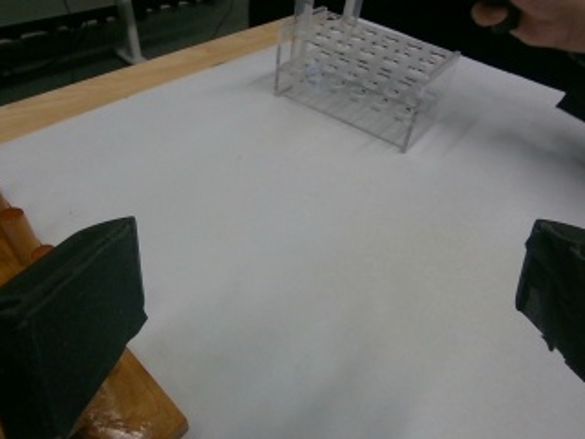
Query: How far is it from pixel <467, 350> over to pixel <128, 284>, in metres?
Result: 0.214 m
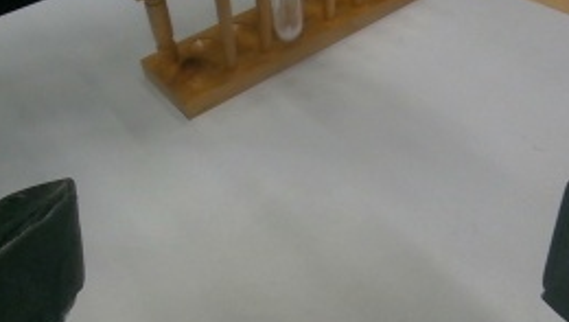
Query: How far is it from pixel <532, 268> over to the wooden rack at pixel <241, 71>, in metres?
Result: 0.214 m
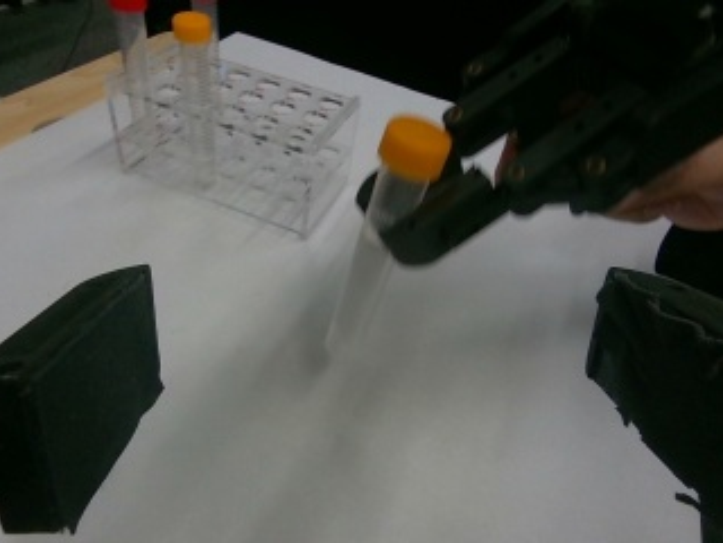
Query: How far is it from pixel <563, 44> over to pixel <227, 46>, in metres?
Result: 0.460 m
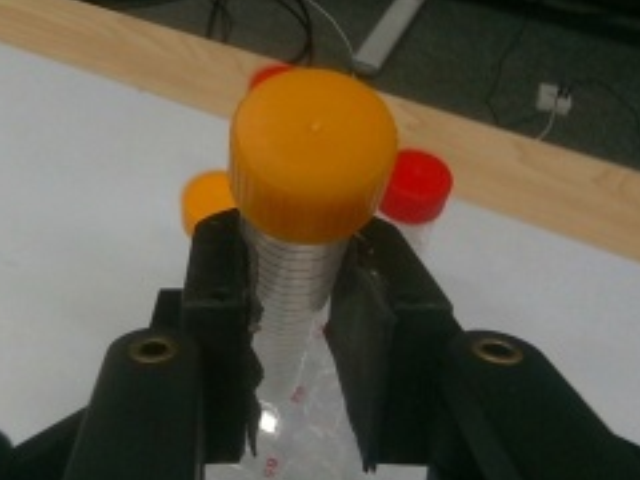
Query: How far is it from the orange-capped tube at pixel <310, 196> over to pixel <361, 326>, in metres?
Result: 0.034 m
